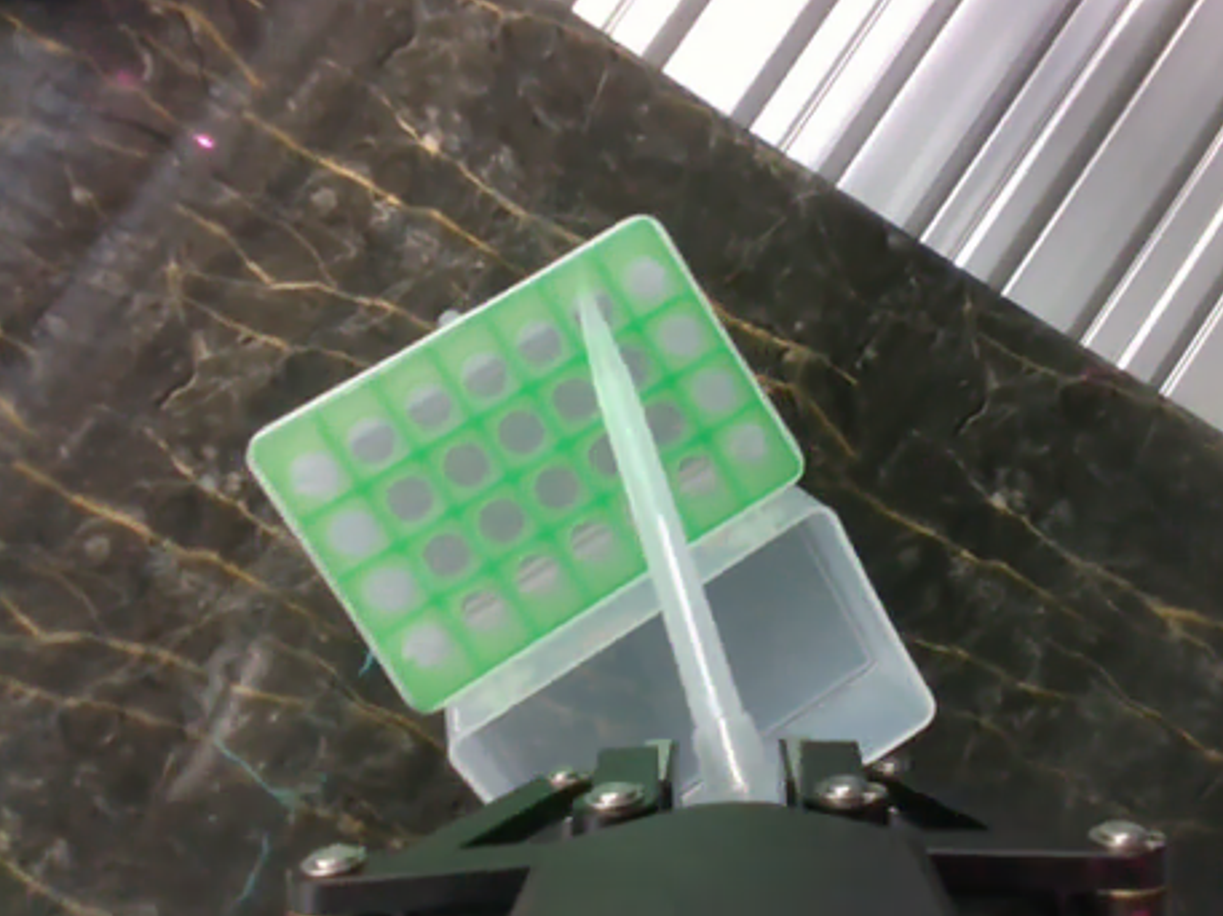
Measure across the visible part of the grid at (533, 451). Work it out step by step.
Real span: about 12.2 cm
Endpoints: (329, 582), (722, 332)
Span in pixels = sqrt((722 - 329)^2 + (582 - 332)^2) = 466 px
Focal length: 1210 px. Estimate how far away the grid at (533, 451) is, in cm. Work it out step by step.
Distance from the camera = focal length * real span / span in pixels = 1210 * 12.2 / 466 = 31.7 cm
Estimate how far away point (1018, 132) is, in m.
0.48
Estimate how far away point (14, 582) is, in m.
0.42
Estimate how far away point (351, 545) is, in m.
0.32
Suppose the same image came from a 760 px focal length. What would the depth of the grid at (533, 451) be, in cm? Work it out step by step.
Distance from the camera = focal length * real span / span in pixels = 760 * 12.2 / 466 = 19.9 cm
